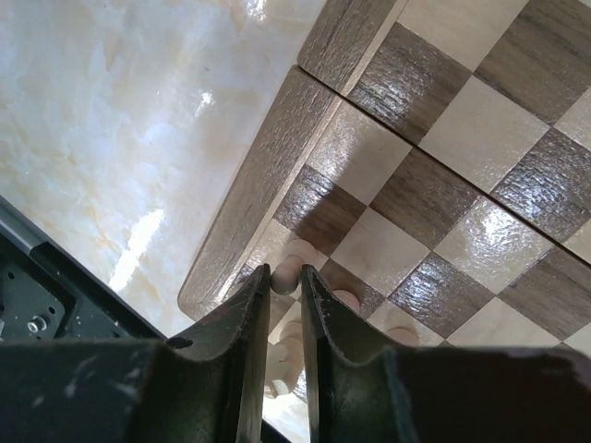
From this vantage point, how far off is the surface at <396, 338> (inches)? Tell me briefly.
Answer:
Roughly 6.3 inches.
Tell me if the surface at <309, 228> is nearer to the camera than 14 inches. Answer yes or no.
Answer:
yes
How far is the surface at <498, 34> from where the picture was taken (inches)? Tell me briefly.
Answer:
That's 4.4 inches.
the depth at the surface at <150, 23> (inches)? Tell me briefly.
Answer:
Depth: 6.8 inches.
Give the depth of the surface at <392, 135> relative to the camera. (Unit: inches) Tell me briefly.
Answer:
I'd estimate 5.2 inches.
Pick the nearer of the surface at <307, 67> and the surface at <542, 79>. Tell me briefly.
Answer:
That's the surface at <542, 79>.
